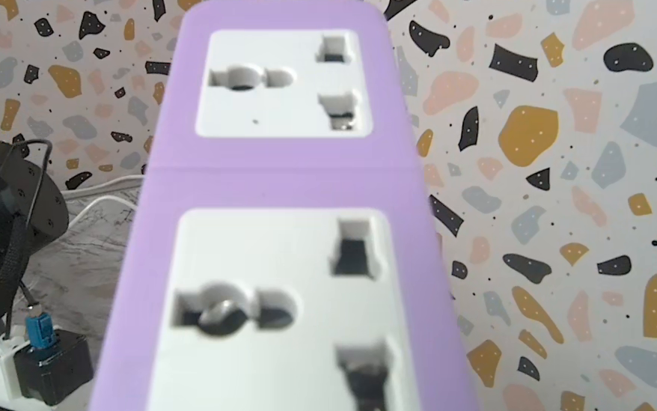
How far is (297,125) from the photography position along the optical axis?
0.09 metres

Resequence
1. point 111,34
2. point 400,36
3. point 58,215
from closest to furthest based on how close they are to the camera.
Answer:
point 58,215 → point 400,36 → point 111,34

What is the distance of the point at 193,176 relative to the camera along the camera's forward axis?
7.8cm

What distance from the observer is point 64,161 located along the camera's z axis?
2.738ft

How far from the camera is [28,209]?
0.997 feet

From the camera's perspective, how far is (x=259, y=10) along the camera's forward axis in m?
0.11

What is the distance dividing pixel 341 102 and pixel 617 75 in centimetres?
47.5

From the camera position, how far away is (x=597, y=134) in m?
0.50

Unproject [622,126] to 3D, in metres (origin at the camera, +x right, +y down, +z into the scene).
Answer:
(0.265, -0.070, 0.485)

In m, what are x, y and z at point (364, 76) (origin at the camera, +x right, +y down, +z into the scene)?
(0.006, -0.023, 0.095)

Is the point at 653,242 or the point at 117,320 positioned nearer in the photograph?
the point at 117,320

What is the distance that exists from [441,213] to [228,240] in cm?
58.4

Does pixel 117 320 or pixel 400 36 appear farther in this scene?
pixel 400 36

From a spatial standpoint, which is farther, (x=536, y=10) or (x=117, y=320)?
(x=536, y=10)

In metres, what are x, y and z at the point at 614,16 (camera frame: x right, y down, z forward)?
(0.256, -0.162, 0.472)

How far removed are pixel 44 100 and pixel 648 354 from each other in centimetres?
84.6

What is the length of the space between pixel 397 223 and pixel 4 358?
31.0cm

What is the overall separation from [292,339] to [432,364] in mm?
17

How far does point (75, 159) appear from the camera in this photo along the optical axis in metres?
0.85

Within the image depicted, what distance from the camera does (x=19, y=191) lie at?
0.30m

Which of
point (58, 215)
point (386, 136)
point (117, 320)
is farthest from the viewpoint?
point (58, 215)

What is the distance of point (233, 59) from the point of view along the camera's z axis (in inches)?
3.77

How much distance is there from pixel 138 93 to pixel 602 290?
0.75m
